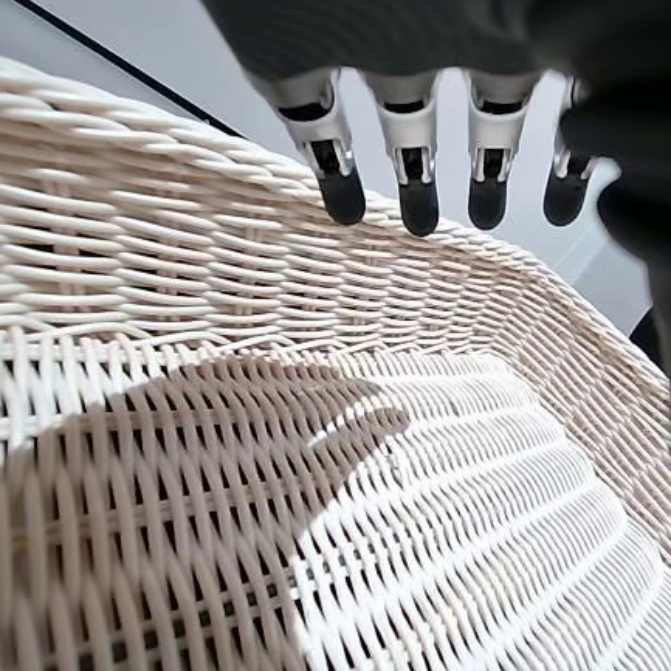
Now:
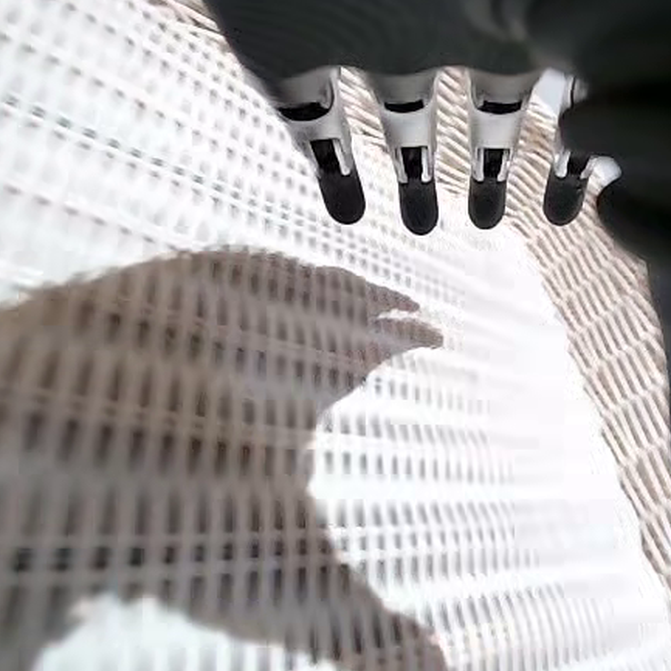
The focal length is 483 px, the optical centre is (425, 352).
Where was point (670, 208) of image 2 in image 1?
on the gripper
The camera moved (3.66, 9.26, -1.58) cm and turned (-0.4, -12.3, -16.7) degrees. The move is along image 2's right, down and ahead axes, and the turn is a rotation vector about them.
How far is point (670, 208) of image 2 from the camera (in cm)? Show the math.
Same point in image 1: it moves with the camera, so can't triangulate
Depth: about 5.6 cm
